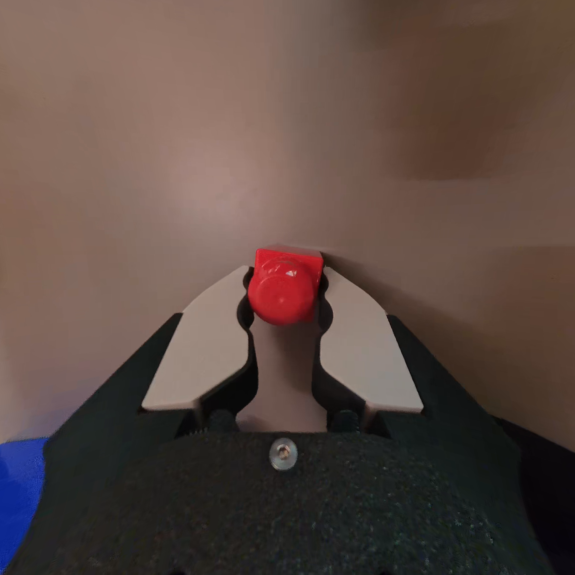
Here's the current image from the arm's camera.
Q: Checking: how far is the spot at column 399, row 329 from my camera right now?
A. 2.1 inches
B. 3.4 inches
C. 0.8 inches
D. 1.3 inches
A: B.
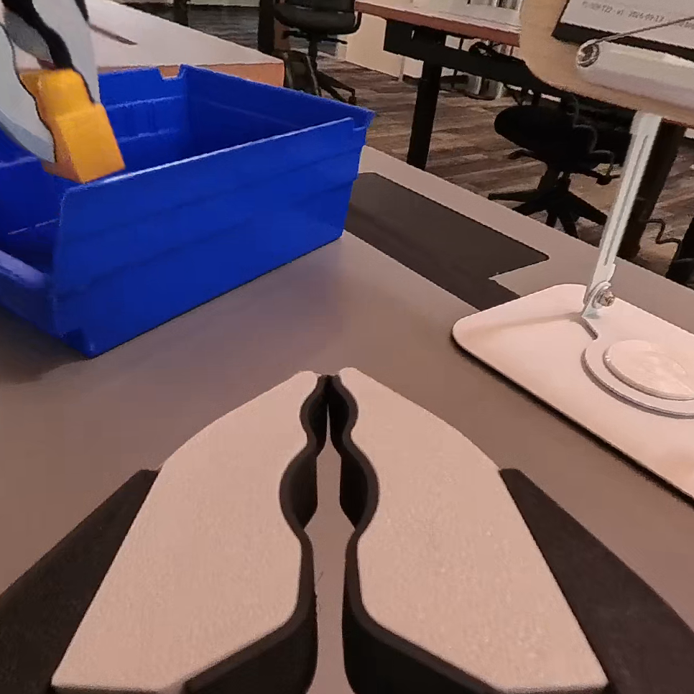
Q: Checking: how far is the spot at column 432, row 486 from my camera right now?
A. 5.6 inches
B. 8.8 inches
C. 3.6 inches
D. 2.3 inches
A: C.
